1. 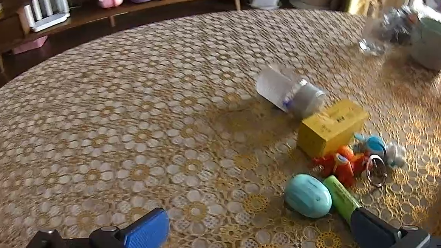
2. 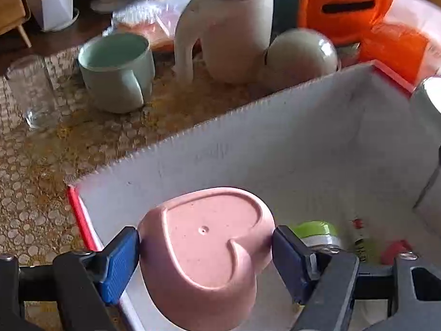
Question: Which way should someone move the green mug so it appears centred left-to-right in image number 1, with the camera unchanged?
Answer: left

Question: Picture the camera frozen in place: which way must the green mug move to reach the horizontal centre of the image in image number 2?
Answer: right

